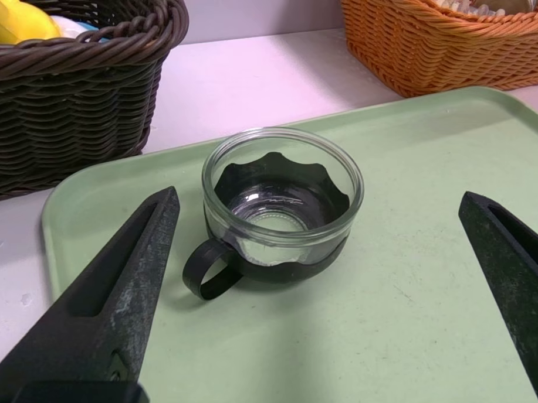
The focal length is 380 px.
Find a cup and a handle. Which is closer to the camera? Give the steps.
Cup: at (280, 176), depth ≈ 21.7 cm
Handle: at (212, 250), depth ≈ 17.6 cm
Compare the depths: 17.6 < 21.7
Closer: handle
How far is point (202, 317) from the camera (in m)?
0.184
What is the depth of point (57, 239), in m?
0.196
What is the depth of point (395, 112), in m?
0.315
